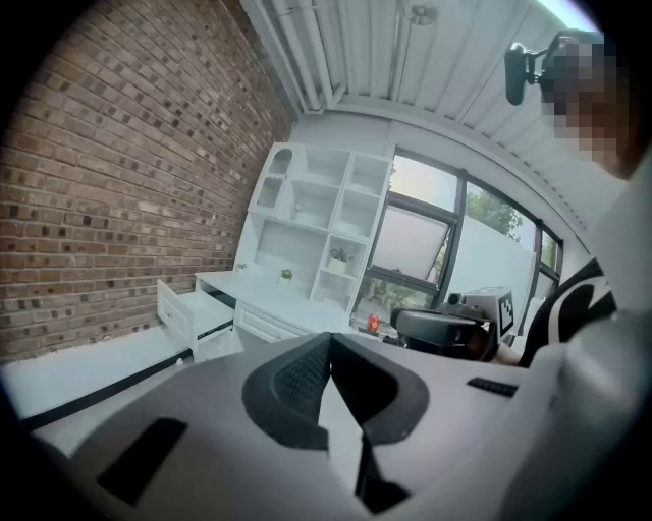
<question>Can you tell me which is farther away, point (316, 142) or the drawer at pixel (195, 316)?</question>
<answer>point (316, 142)</answer>
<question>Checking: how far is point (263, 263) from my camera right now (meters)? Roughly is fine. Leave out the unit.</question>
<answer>1.4</answer>
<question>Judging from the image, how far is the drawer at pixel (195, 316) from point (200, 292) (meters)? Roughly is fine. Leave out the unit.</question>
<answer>0.5</answer>
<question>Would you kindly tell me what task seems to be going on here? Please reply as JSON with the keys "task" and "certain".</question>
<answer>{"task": "possibly something involving the open drawer of the white furniture", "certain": false}</answer>
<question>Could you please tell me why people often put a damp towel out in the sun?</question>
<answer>The sun's warmth helps the water evaporate, so the towel dries faster.</answer>
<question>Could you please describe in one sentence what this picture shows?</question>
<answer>A fisheye view past a dark gripper shows a bright room with a brick wall, white shelving and a desk, large windows, and a person with a blurred face at the right.</answer>
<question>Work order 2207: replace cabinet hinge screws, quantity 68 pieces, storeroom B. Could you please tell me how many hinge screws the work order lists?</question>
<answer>The work order lists 68 pieces.</answer>
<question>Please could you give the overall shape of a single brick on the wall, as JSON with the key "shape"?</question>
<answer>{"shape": "rectangular"}</answer>
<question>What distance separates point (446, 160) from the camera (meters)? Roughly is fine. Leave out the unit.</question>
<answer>1.5</answer>
